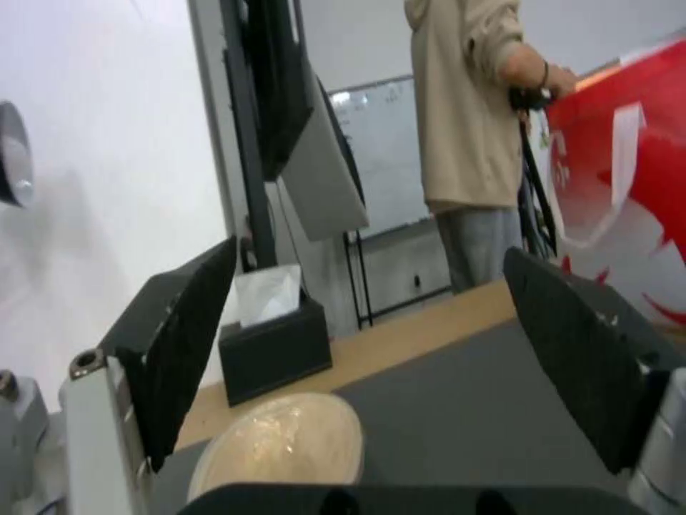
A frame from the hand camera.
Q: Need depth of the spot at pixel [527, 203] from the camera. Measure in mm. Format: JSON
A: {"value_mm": 1308}
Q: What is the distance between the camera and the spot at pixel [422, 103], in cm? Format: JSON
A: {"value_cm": 134.5}
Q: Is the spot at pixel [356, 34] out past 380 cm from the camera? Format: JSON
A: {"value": false}
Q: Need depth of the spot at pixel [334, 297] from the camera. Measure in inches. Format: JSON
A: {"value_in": 123.7}
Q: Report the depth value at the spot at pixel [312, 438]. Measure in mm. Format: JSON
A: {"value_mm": 378}
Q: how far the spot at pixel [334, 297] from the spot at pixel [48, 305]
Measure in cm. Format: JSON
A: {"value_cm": 251.3}
